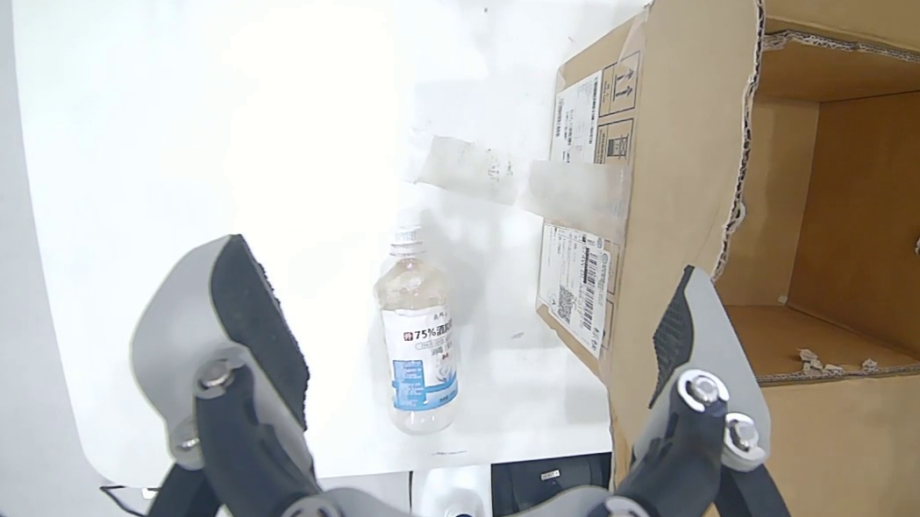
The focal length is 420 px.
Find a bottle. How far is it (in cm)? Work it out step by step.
Pixel: (412, 295)
Endpoints: (401, 222), (431, 432)
Span in the image = √((431 − 401)² + (432 − 222)²) = 212 px
True span ≈ 18.7 cm
Distance from the camera = focal length × true span ÷ span in the image = 420 × 18.7 ÷ 212 = 37.0 cm
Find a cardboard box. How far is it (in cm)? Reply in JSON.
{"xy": [825, 138], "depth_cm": 42.4}
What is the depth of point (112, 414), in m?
0.383
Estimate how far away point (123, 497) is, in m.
1.005
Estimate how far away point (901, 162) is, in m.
0.347
